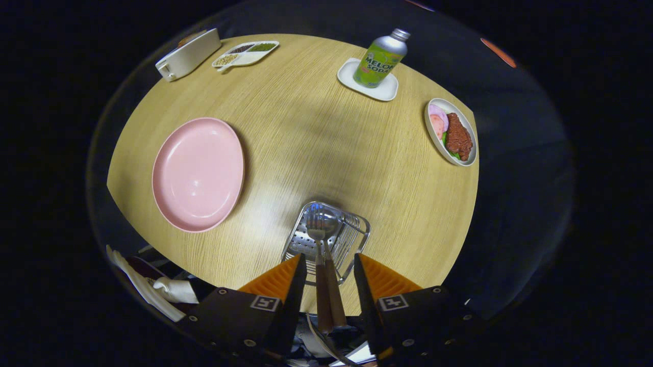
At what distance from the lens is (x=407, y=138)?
0.289m

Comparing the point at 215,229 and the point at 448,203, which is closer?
the point at 215,229

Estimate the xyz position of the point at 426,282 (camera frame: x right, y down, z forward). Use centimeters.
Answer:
(22.0, 24.0, 27.7)

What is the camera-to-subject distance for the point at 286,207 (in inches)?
9.60

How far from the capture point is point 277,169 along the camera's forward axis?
246 millimetres

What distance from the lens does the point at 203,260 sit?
0.205 metres

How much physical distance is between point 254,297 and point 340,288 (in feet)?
0.760

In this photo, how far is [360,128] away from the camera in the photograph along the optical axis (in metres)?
0.274

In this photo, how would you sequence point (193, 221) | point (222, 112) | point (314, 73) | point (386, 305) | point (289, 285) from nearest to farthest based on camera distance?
1. point (386, 305)
2. point (289, 285)
3. point (193, 221)
4. point (222, 112)
5. point (314, 73)

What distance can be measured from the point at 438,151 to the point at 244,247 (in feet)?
1.410

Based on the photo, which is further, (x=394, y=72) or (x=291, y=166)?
(x=394, y=72)

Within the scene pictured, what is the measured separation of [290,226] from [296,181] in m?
0.079

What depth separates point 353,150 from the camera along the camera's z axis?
26.8cm

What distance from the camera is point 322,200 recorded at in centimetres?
25.4

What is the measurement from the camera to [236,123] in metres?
0.235

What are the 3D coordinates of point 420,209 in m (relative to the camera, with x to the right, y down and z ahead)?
(0.170, 0.042, 0.282)

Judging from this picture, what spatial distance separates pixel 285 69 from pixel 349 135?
0.232m

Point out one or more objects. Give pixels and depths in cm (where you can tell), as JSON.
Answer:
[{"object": "white box", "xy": [187, 54]}, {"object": "green soda bottle", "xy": [382, 58]}, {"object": "pink plate", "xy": [197, 173], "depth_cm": 21.5}, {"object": "spoon", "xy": [328, 220]}, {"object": "wire cutlery holder", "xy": [352, 240]}, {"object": "white divided tray", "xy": [246, 53]}]
